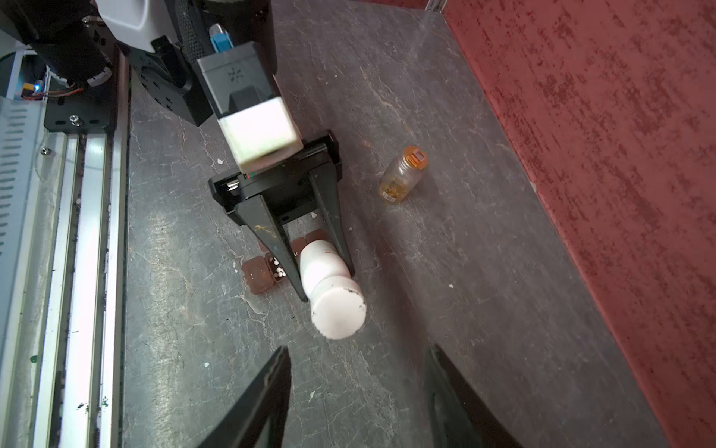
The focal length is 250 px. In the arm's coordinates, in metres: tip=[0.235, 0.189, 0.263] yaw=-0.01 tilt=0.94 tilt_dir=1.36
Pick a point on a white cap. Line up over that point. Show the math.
White cap: pixel (338, 312)
Spot straight below the gripper: (295, 352)
Gap right in the picture ≈ 0.005 m
Gap up in the picture ≈ 0.021 m
Picture right, in the arm's axes = (cos(yaw), sin(yaw)) = (cos(-0.01), sin(-0.01)) = (1.000, -0.010)
Picture up, in the arm's axes = (-sin(yaw), cos(yaw)) = (0.010, 1.000)
Move = gap right · picture right + gap up · picture up = 0.005 · (1.000, -0.010) + 0.021 · (0.010, 1.000) = (0.005, 0.021) m
New position = tip + move = (0.235, 0.189) + (0.005, 0.021) = (0.240, 0.210) m
Distance to move = √(0.005² + 0.021²) = 0.022 m
Lined up before moving (within 0.02 m)? 0.022 ≥ 0.02, so no
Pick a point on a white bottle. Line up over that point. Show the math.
White bottle: pixel (325, 267)
Spot straight below the gripper: (295, 352)
Gap right in the picture ≈ 0.000 m
Gap up in the picture ≈ 0.049 m
Picture right, in the arm's axes = (cos(yaw), sin(yaw)) = (cos(-0.01), sin(-0.01)) = (1.000, -0.010)
Picture up, in the arm's axes = (-sin(yaw), cos(yaw)) = (0.010, 1.000)
Move = gap right · picture right + gap up · picture up = 0.000 · (1.000, -0.010) + 0.049 · (0.010, 1.000) = (0.000, 0.049) m
New position = tip + move = (0.235, 0.189) + (0.000, 0.049) = (0.235, 0.238) m
Distance to move = √(0.000² + 0.049²) = 0.049 m
Lined up before moving (within 0.02 m)? 0.049 ≥ 0.02, so no
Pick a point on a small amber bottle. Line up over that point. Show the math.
Small amber bottle: pixel (403, 174)
Spot straight below the gripper: (295, 352)
Gap right in the picture ≈ 0.125 m
Gap up in the picture ≈ 0.213 m
Picture right, in the arm's axes = (cos(yaw), sin(yaw)) = (cos(-0.01), sin(-0.01)) = (1.000, -0.010)
Picture up, in the arm's axes = (-sin(yaw), cos(yaw)) = (0.010, 1.000)
Move = gap right · picture right + gap up · picture up = 0.125 · (1.000, -0.010) + 0.213 · (0.010, 1.000) = (0.127, 0.212) m
New position = tip + move = (0.235, 0.189) + (0.127, 0.212) = (0.362, 0.401) m
Distance to move = √(0.127² + 0.212²) = 0.247 m
Lined up before moving (within 0.02 m)? 0.247 ≥ 0.02, so no
